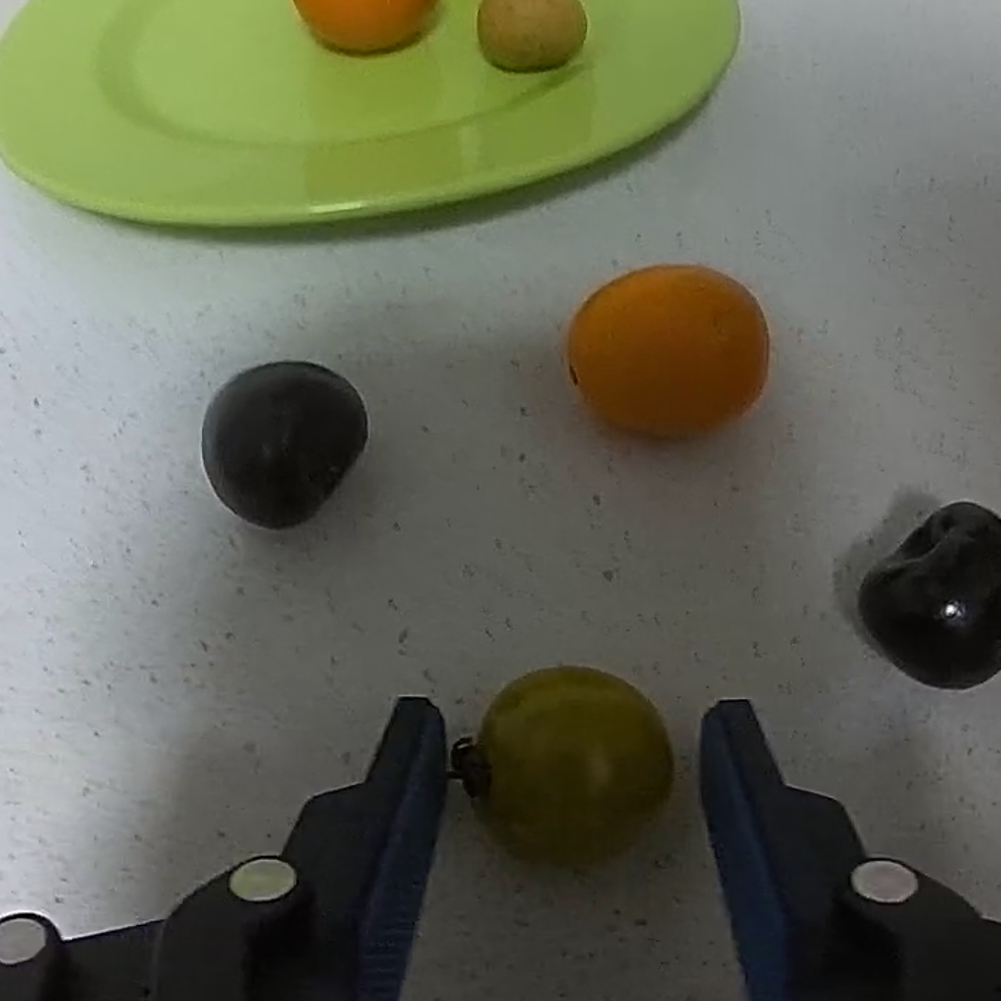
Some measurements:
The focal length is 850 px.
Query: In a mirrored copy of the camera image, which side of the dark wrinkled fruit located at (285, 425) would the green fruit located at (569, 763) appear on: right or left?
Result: Left
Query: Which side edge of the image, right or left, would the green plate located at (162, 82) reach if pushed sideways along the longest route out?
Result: Right
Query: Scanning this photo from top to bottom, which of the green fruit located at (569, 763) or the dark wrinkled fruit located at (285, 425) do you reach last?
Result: The green fruit
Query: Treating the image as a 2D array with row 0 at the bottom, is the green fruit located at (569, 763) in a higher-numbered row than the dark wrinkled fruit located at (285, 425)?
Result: No
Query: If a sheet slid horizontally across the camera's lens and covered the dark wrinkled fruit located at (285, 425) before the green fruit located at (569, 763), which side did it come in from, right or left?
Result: Left
